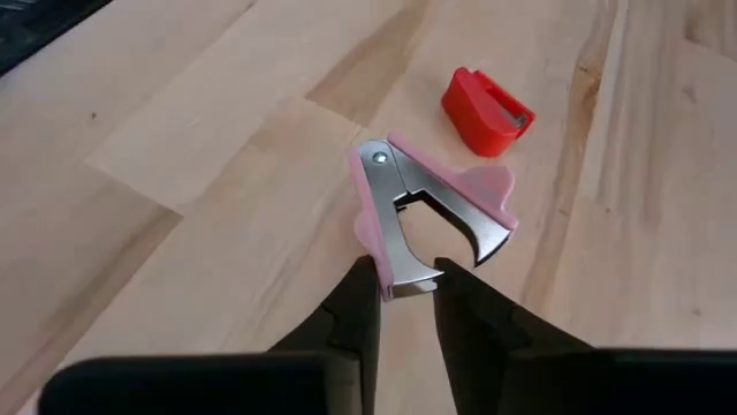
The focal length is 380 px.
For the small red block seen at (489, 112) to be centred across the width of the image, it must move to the left.
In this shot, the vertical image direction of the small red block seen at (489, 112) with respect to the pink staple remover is up.
